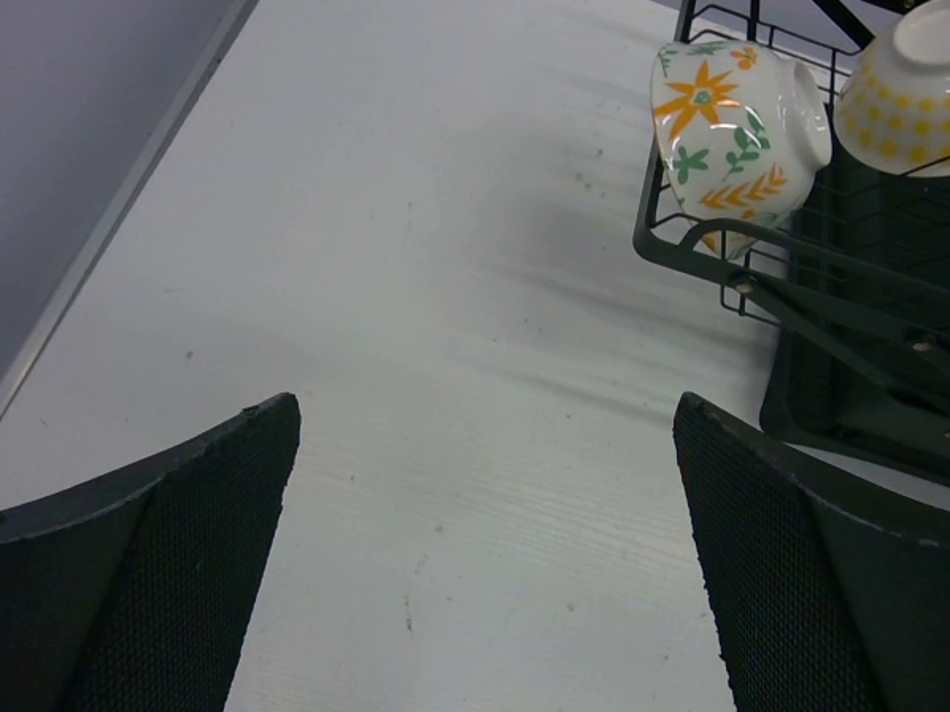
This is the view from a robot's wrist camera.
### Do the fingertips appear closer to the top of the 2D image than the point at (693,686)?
Yes

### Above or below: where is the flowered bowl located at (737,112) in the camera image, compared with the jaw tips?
Above

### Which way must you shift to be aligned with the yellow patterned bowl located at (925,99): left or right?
right

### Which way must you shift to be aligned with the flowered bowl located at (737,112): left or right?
right

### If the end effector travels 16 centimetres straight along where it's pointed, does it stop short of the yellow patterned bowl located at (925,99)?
Yes

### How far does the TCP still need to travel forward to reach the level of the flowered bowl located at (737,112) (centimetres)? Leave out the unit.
17.9

